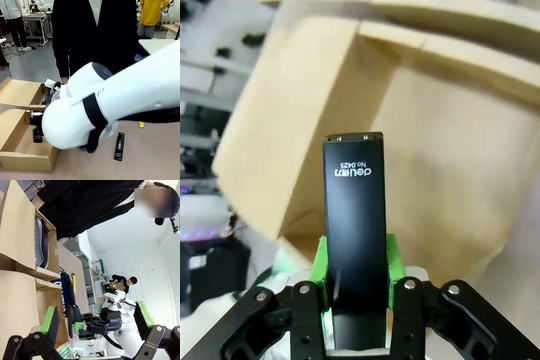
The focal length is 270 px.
[request] How far does the camera sit from the box floor at (454, 181)? In m, please. Round it.
[reply] Roughly 0.26 metres
[request] What distance is the spot at pixel (359, 39) from the camera at? In m, please. Round it.
[reply] Roughly 0.24 metres
[request] What's the front-to-back distance from the black stapler at (354, 225) to the spot at pixel (301, 75), relative to the camera? In m, please. Round it.
[reply] Roughly 0.14 metres
[request] Would you say the spot at pixel (424, 237) or the spot at pixel (229, 254) is farther from the camera?
[reply] The spot at pixel (229, 254)
[request] Please verify whether the lens is less than 0.29 metres from the spot at pixel (288, 294). True or false?
[reply] True
[request] What is the depth value of the spot at pixel (337, 59)? In m, please. Round it.
[reply] Roughly 0.24 metres
[request] How far away from the viewer does the spot at pixel (450, 128) sit? In m, please. Round it.
[reply] Roughly 0.26 metres
[request] Compute the norm of the vector from the black stapler at (354, 225) to the box floor at (454, 181). In m, please. Round it.
[reply] Roughly 0.16 metres
